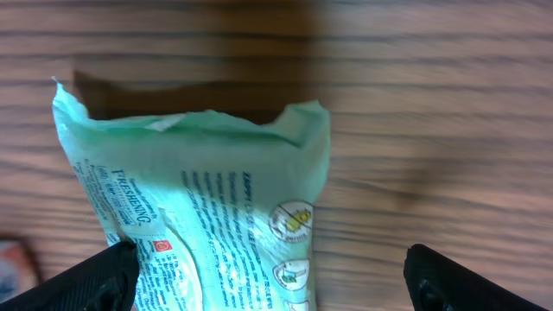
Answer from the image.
The physical width of the printed label located at (290, 220) comes out to 1.2cm.
The distance between the lens and the printed label located at (290, 220) is 8.0cm.
